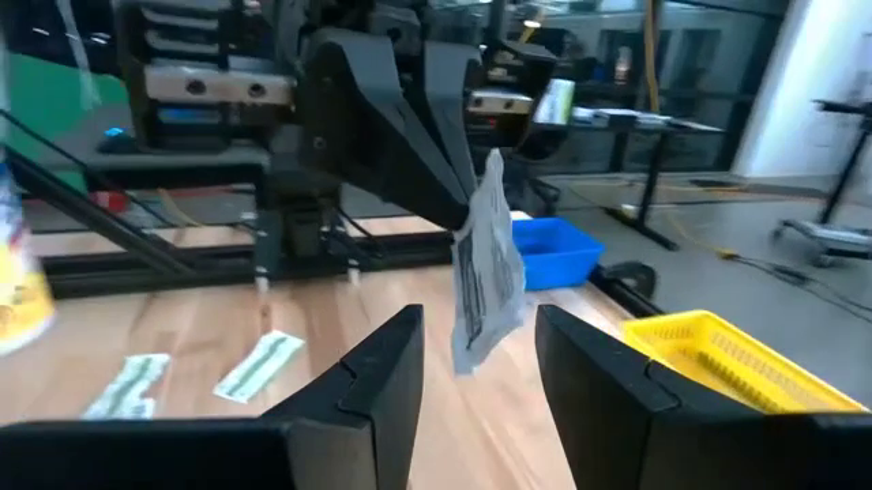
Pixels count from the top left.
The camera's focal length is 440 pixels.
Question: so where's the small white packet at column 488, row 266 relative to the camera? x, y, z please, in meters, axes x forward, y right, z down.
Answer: [0.121, 0.012, 0.006]

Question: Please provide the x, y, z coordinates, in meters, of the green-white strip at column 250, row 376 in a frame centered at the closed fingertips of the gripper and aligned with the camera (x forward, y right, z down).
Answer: [0.274, -0.180, 0.097]

